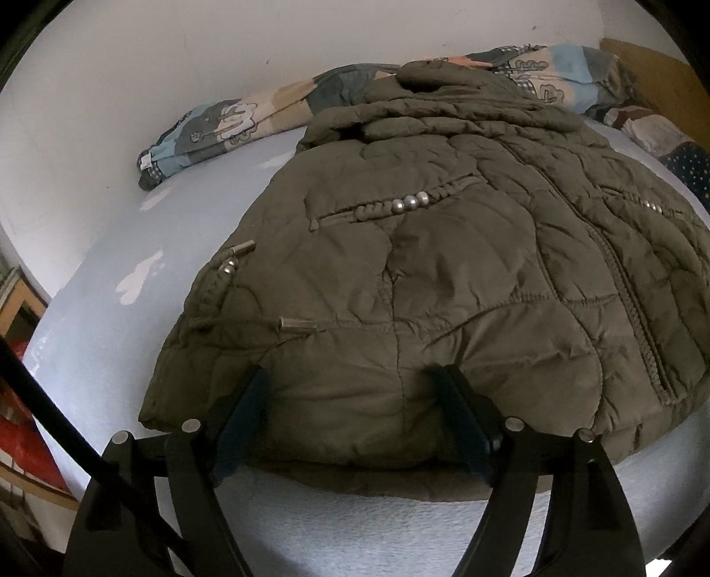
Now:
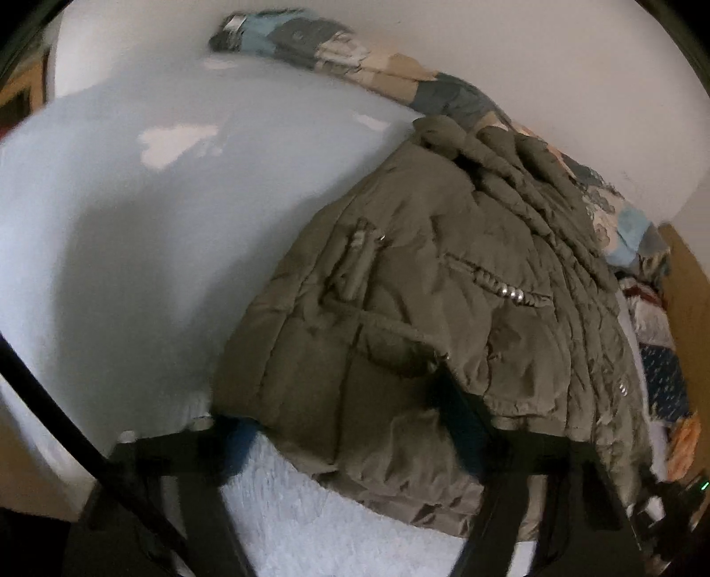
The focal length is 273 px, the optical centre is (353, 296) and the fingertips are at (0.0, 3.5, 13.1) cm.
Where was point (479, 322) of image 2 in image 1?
[351, 257]
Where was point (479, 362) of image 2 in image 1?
[372, 293]
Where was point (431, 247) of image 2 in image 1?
[301, 223]
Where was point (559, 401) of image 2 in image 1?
[526, 272]
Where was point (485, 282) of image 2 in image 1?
[368, 213]
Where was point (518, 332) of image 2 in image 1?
[417, 235]
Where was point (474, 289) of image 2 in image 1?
[352, 228]
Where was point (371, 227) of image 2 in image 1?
[233, 246]
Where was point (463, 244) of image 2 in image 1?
[331, 199]
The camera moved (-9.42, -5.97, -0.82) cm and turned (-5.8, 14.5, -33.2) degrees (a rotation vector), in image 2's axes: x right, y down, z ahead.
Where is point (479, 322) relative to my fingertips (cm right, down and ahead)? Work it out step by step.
Same point in image 1: (351, 257)
Lens distortion: small
Without the rotation = (351, 257) rotated by (5.8, -14.5, 33.2) degrees = (315, 214)
Disparity in x = 315 - 479 = -164 px
Pixels from centre = 315 - 353 = -38 px
Depth = (focal length · move right - pixels from centre · move ahead) / disparity = (273 · (-9.42) - (-38) · (-0.82)) / (-164) = (-2571.66 - 31.16) / (-164) = -2602.82 / (-164) = 15.9 cm
Right of the camera ≈ 7.9 cm
Down from the camera ≈ 1.7 cm
From the fingertips = (right, down, depth) - fingertips = (7.9, 1.7, 15.9) - (0.0, 3.5, 13.1) = (7.9, -1.8, 2.8) cm
Between the fingers? no
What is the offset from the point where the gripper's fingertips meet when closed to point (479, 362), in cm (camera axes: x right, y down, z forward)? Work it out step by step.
Same point in image 1: (372, 293)
Lens distortion: too large to triangulate
Depth ≈ 14.0 cm
Right of the camera ≈ 7.2 cm
Down from the camera ≈ 3.8 cm
From the fingertips = (right, down, depth) - fingertips = (7.2, 3.8, 14.0) - (0.0, 3.5, 13.1) = (7.2, 0.3, 0.9) cm
Between the fingers? no
